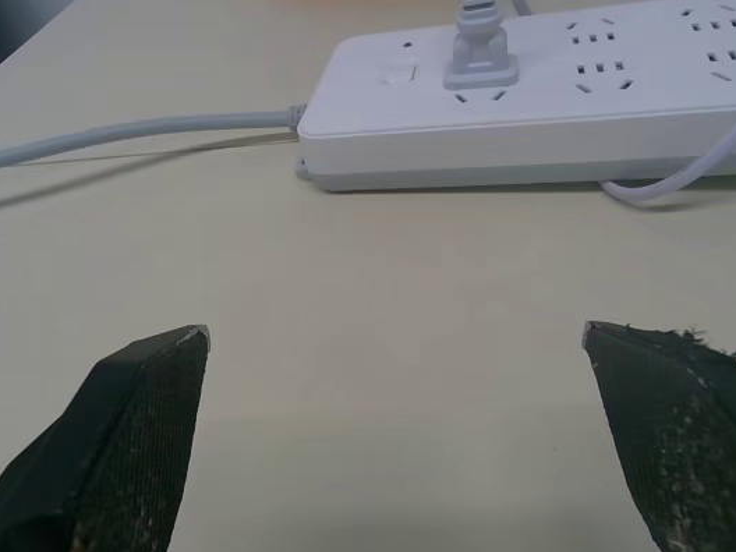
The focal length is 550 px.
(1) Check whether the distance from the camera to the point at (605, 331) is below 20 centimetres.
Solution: Yep
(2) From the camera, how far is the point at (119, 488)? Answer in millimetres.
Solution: 63 millimetres
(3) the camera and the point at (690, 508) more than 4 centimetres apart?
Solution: Yep
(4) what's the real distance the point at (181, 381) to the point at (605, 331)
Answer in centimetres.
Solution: 7.1 centimetres
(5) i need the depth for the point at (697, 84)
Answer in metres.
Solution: 0.187 metres
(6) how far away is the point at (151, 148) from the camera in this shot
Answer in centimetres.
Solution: 27.7 centimetres
